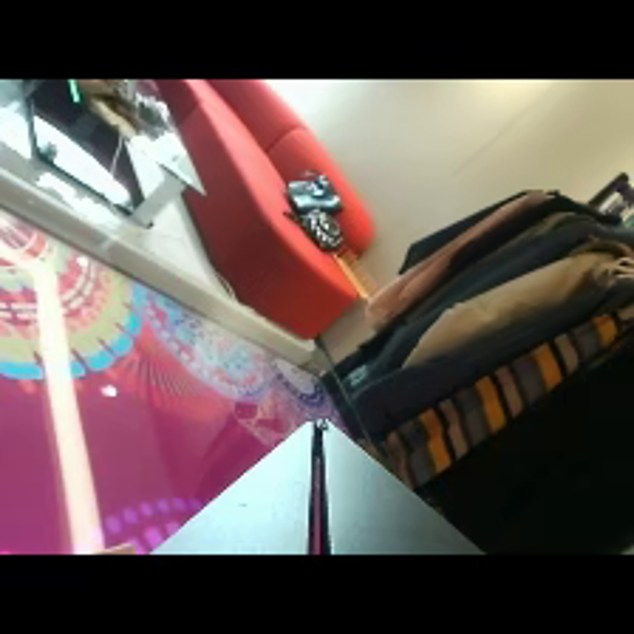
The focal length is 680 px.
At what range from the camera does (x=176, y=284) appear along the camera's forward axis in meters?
1.117

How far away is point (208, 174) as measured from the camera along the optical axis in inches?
129.73

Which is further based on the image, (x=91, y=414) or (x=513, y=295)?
(x=513, y=295)

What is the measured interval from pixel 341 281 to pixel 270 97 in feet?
4.806

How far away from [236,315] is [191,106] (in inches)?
103.78

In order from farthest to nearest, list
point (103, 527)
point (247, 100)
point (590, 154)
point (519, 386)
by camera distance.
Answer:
point (247, 100)
point (590, 154)
point (519, 386)
point (103, 527)

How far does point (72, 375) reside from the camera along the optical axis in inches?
29.44

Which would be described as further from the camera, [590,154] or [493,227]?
[590,154]

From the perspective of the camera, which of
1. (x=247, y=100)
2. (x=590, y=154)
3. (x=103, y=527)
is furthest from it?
(x=247, y=100)

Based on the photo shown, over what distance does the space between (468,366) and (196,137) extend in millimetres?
2560

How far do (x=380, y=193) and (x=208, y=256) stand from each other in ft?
3.723

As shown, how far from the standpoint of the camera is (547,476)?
1197 millimetres

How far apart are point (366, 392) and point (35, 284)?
687mm

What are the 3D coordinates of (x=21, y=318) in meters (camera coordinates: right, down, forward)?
(-0.302, -0.012, 0.744)

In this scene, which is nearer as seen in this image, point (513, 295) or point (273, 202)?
point (513, 295)

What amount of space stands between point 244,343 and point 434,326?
1.275ft

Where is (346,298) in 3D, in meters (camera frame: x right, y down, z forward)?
(0.238, -0.146, 3.234)

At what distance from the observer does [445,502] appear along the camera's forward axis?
124.8 cm

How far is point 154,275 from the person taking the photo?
1083mm

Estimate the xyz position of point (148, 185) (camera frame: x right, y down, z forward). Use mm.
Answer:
(-514, -500, 2357)

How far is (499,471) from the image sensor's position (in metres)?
1.210

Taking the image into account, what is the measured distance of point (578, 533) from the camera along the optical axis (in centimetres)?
119.3

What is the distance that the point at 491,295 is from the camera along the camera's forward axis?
1.327m
